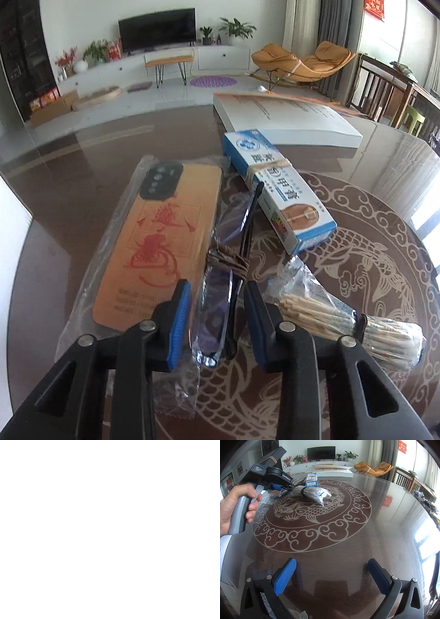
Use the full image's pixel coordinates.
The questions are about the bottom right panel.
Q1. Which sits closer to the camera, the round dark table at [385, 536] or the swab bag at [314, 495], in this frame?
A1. the round dark table

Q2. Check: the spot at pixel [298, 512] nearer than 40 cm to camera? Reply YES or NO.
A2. YES

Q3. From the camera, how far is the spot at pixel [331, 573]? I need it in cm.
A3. 10.8 cm

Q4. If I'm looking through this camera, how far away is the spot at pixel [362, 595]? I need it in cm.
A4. 8.8 cm

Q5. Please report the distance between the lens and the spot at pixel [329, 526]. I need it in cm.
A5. 15.8 cm

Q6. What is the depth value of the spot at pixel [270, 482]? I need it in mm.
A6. 123 mm

